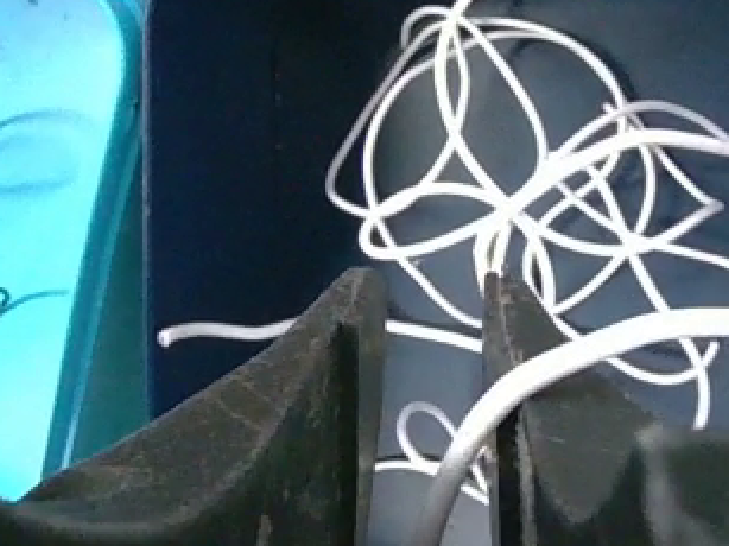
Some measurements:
**So how far is the spot at pixel <423, 41> from the spot at pixel <205, 307> (cm)? Tell me briefly.**
About 8.1 cm, straight-line.

**How far from the camera would you say the spot at pixel <283, 198> is (cm)? Tell me briefly.**
26.9 cm.

**From the camera, how far is the spot at pixel <492, 245> (cm)? Tell me briefly.**
Looks like 24.7 cm.

**Tell me the distance between the camera and the spot at pixel <483, 492>. Measure in cm. Tell me briefly.**
Somewhere near 25.5 cm.

**Give me the range from the camera to the spot at pixel <468, 300>. Measure in cm. Tell me briefly.**
25.2 cm or so.

**quick q: the spot at pixel <205, 307> under 30 cm from the cam? True or false?**
True.

